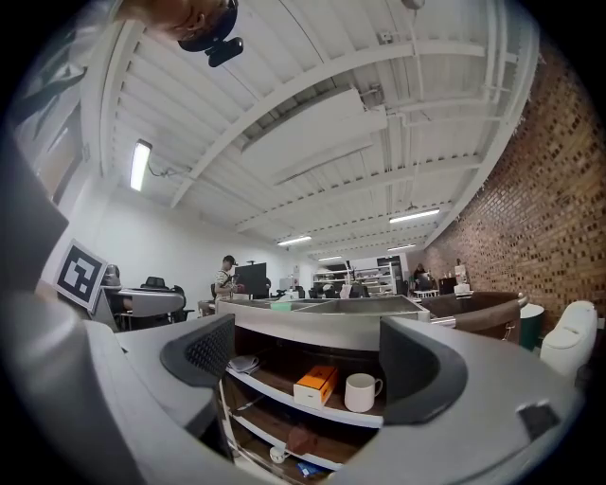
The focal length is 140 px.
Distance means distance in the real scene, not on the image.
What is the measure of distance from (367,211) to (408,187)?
125.2 centimetres

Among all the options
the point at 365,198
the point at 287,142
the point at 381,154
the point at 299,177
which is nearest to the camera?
the point at 287,142

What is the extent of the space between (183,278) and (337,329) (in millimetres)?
3558

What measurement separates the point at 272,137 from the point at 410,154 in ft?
6.921

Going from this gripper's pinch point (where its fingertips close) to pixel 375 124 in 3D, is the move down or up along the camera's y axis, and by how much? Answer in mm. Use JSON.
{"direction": "up", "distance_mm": 1246}

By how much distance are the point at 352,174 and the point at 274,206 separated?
1.839 m

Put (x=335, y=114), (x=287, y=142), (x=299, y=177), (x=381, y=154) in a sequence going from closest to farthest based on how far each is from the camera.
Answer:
(x=335, y=114), (x=287, y=142), (x=381, y=154), (x=299, y=177)

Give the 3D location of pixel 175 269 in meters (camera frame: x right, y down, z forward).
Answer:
(-2.752, 0.554, 2.388)

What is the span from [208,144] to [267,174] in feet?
3.127

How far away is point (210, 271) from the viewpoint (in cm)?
312.7

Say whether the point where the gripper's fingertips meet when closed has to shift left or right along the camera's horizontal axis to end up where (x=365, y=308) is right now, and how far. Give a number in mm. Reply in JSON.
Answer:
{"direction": "right", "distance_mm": 303}

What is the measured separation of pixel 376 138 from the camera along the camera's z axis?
158.2 cm

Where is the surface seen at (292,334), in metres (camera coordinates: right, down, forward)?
(-0.034, 0.236, 0.331)

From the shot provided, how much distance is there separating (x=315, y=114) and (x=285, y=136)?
1.279 ft

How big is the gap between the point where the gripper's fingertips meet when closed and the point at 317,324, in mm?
245

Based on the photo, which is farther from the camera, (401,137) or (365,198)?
(365,198)

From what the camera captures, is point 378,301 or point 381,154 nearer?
point 378,301

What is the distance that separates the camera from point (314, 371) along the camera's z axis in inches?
15.65

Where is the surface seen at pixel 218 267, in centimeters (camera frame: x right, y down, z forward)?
(-226.1, 62.8, 334.4)

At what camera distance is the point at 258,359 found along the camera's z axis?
0.544m

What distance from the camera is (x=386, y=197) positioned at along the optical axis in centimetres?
296.2

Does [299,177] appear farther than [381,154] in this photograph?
Yes

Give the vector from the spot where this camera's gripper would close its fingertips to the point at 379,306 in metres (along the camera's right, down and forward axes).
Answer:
(0.357, 0.246, 0.495)

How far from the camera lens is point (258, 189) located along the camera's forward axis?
102.60 inches

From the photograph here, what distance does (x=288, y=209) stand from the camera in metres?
3.153

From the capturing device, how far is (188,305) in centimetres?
247.0

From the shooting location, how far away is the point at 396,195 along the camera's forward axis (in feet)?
9.457
